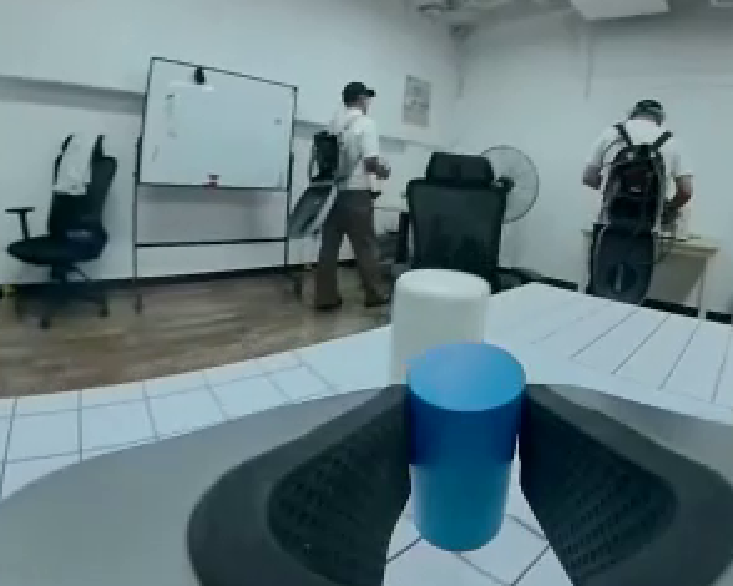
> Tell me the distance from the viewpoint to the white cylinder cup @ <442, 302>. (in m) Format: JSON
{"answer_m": 0.22}
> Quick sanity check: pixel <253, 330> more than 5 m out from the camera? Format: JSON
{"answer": false}
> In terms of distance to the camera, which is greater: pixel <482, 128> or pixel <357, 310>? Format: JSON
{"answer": "pixel <482, 128>"}
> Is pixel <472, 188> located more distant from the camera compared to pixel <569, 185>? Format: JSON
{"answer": false}
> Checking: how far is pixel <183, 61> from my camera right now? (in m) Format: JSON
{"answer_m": 2.53}
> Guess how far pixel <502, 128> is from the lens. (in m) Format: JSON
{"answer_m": 3.85}
